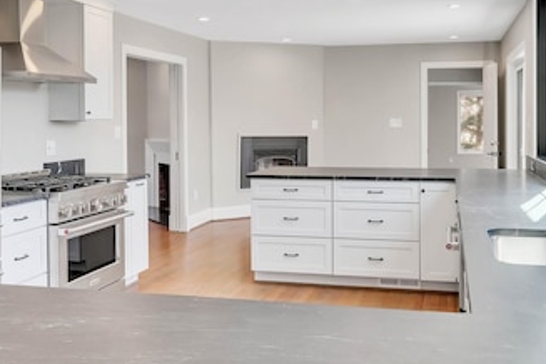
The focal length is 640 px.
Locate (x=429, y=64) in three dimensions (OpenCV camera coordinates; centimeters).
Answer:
(205, -154, 821)

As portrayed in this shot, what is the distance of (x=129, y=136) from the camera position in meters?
8.19

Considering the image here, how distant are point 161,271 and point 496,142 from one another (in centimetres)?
406

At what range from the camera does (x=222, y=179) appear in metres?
7.95

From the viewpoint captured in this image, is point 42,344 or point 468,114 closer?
point 42,344

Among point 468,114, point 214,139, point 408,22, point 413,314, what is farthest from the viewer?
point 468,114

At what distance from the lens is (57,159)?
4.87 metres

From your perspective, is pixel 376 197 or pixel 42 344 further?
pixel 376 197

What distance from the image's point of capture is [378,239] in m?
4.71

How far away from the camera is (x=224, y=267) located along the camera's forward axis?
5478 millimetres

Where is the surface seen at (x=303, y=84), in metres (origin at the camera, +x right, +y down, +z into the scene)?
(0.40, -1.29, 8.31)

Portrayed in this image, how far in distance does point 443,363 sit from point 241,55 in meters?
7.21

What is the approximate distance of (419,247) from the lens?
4652mm

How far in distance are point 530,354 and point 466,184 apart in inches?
124

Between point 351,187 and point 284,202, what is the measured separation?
522mm

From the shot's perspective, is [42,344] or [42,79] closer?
[42,344]

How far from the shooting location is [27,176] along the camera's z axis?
4419mm

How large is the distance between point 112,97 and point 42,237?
178 cm

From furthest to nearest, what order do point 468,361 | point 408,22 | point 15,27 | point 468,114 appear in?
point 468,114 → point 408,22 → point 15,27 → point 468,361

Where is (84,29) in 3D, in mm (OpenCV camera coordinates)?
(-1430, -1160, 4740)

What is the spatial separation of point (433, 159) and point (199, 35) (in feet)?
13.7

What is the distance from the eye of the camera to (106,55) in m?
5.08

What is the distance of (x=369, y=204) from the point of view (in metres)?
4.71
